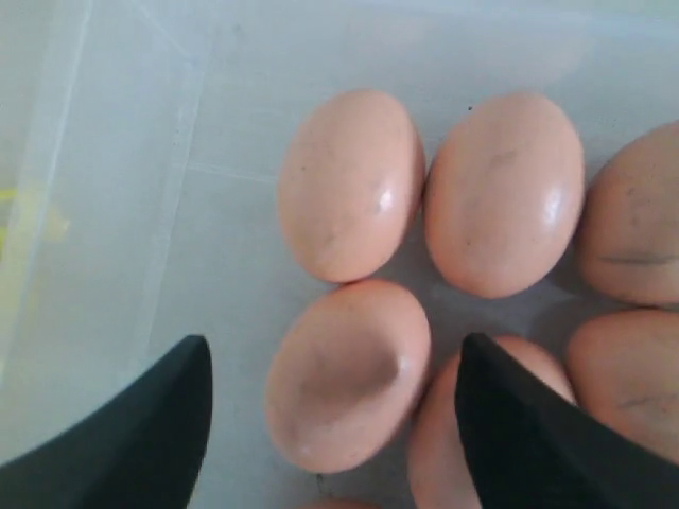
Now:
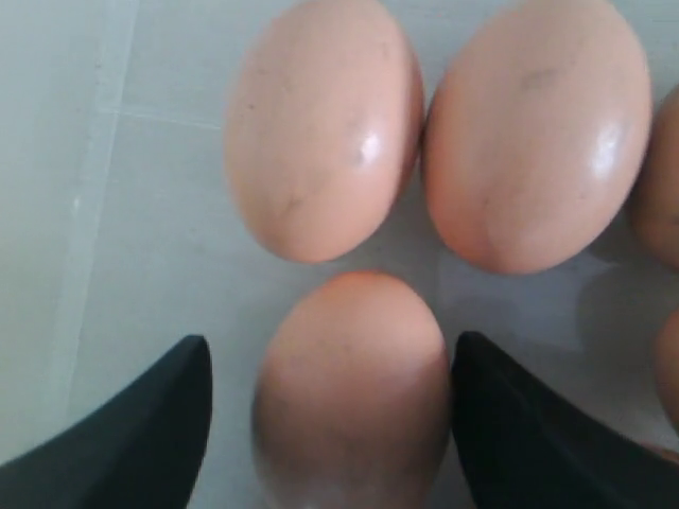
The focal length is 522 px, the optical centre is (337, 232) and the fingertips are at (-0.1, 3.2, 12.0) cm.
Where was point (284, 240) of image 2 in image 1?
[321, 265]
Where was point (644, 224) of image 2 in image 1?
[585, 262]
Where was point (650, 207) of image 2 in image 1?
[589, 250]
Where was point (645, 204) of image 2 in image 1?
[586, 247]
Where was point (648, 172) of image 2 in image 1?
[588, 224]
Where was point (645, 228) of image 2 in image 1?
[586, 265]
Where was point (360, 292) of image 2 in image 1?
[373, 296]
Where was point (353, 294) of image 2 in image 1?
[368, 297]
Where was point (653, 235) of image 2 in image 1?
[590, 270]
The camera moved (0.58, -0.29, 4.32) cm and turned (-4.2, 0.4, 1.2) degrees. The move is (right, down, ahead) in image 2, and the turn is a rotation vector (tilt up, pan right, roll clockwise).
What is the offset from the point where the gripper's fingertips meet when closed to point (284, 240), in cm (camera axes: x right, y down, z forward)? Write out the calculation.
In image 1: (321, 265)
Lens distortion: small
With the camera's turn undone = (321, 265) rotated by (4.2, -0.4, -1.2) degrees = (318, 227)
Disparity in x = 318 − 284 = 34 px
Pixels from centre = 318 − 337 = -19 px
Depth = (focal length × move right − pixels from centre × move ahead) ÷ disparity = (522 × 0.58 − (-19) × 4.32) ÷ 34 = (302.76 − (-82.08)) ÷ 34 = 384.84 ÷ 34 = 11.3 cm
Right of the camera = (x − centre x) × depth ÷ focal length = (284 − 337) × 11.3 ÷ 522 = -1.1 cm
Down from the camera = (y − centre y) × depth ÷ focal length = (240 − 232) × 11.3 ÷ 522 = 0.2 cm
From the fingertips = (right, down, depth) − fingertips = (-1.1, 0.2, 11.3) − (-0.1, 3.2, 12.0) = (-1.0, -3.0, -0.7) cm
Between the fingers? no
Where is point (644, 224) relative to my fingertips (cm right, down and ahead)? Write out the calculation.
In image 1: (585, 262)
Lens distortion: small
With the camera's turn undone = (585, 262) rotated by (4.2, -0.4, -1.2) degrees = (580, 219)
Disparity in x = 580 − 644 = -64 px
Pixels from centre = 580 − 337 = 243 px
Depth = (focal length × move right − pixels from centre × move ahead) ÷ disparity = (522 × 0.58 − 243 × 4.32) ÷ (-64) = (302.76 − 1049.76) ÷ (-64) = -747 ÷ (-64) = 11.7 cm
Right of the camera = (x − centre x) × depth ÷ focal length = (644 − 337) × 11.7 ÷ 522 = 6.9 cm
Down from the camera = (y − centre y) × depth ÷ focal length = (224 − 232) × 11.7 ÷ 522 = -0.2 cm
From the fingertips = (right, down, depth) − fingertips = (6.9, -0.2, 11.7) − (-0.1, 3.2, 12.0) = (7.0, -3.4, -0.3) cm
Between the fingers? no
